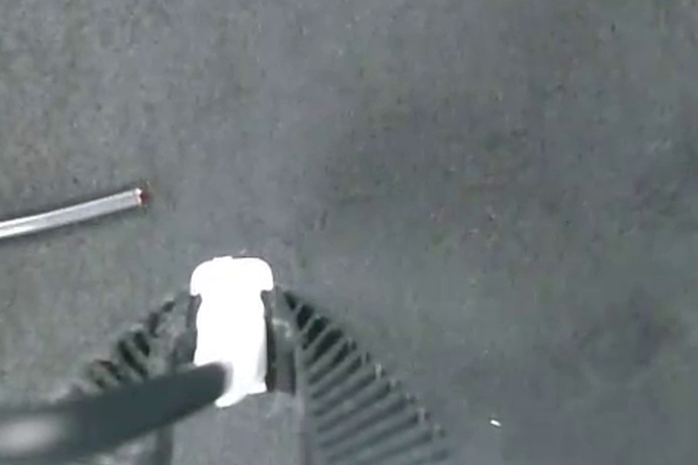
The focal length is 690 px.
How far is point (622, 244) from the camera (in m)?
0.182
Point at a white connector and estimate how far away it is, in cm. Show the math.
Position in the image: (230, 286)
Opposite edges: (197, 332), (266, 332)
Size in pixels = 266 - 197 = 69 px
Actual size ≈ 1.2 cm
Distance from the camera = focal length * actual size / size in pixels = 690 * 1.2 / 69 = 12.0 cm
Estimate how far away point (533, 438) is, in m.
0.183
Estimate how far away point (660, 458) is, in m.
0.186
